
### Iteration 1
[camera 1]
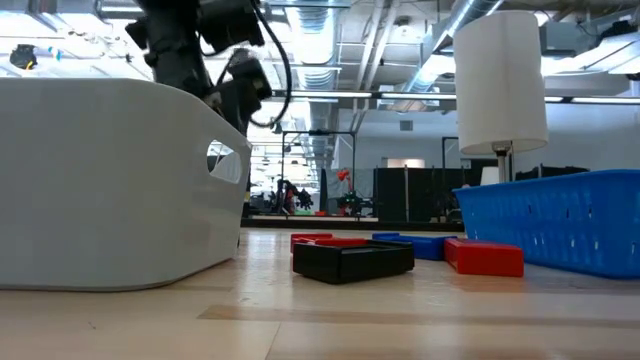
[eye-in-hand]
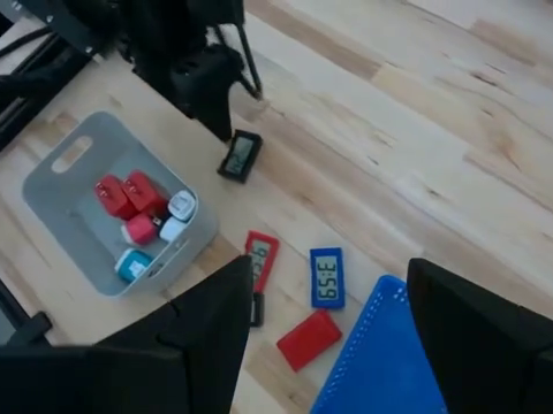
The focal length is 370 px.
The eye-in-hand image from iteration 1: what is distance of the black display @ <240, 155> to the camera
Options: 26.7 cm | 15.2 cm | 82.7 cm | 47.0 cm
47.0 cm
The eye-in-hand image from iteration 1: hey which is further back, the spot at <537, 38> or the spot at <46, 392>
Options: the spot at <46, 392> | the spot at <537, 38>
the spot at <537, 38>

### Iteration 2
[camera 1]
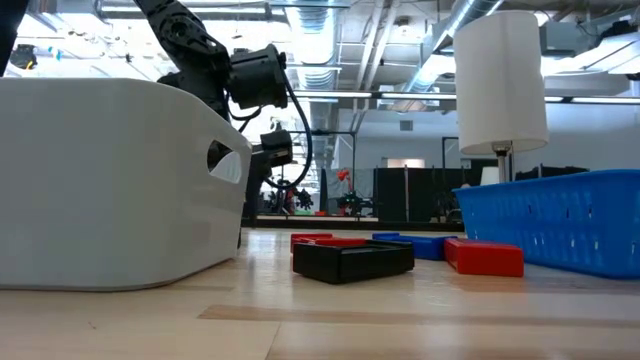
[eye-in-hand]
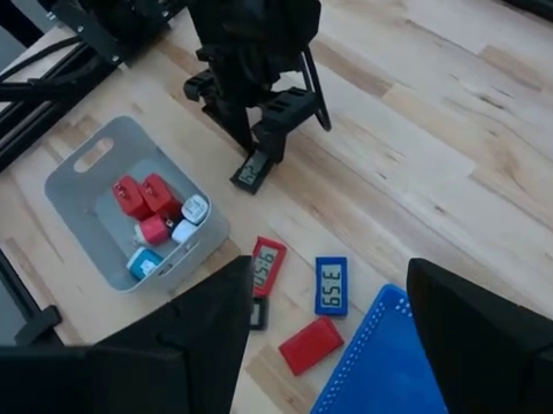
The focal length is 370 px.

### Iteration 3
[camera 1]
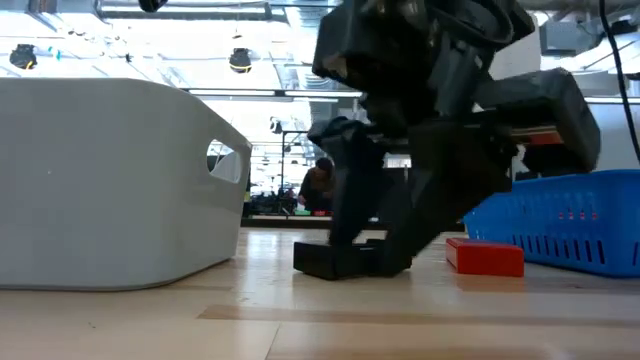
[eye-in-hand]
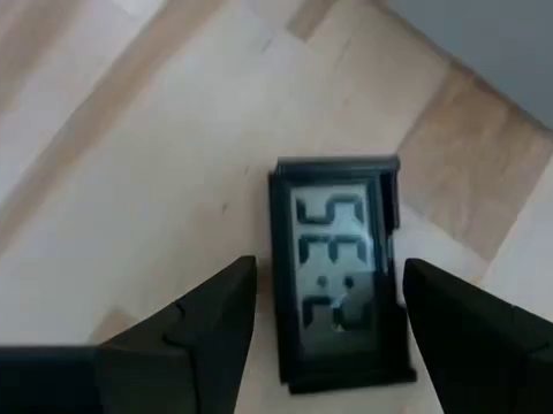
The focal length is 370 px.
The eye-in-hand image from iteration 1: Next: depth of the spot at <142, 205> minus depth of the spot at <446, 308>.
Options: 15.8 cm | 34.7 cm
34.7 cm
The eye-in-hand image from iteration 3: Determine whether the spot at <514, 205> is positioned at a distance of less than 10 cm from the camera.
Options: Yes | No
No
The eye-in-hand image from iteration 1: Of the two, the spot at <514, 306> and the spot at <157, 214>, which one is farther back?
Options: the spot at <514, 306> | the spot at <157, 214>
the spot at <157, 214>
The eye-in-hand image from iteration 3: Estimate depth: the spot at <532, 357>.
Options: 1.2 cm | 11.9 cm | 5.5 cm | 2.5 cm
5.5 cm
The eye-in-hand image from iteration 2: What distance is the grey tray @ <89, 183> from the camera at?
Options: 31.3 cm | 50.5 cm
50.5 cm
